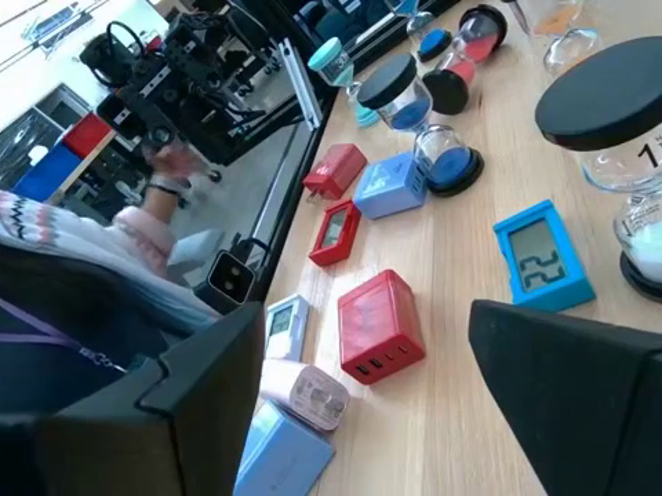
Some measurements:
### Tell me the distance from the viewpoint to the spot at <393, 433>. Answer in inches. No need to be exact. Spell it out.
nine inches

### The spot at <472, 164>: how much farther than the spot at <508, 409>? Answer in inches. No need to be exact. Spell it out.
ten inches

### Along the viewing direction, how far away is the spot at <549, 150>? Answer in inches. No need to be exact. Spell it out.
twelve inches

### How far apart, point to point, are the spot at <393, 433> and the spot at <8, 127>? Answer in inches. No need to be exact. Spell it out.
one hundred twenty-seven inches

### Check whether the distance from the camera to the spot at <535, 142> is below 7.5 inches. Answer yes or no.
no

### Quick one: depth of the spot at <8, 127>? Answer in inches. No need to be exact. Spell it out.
one hundred five inches

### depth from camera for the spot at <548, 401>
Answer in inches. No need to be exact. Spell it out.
three inches

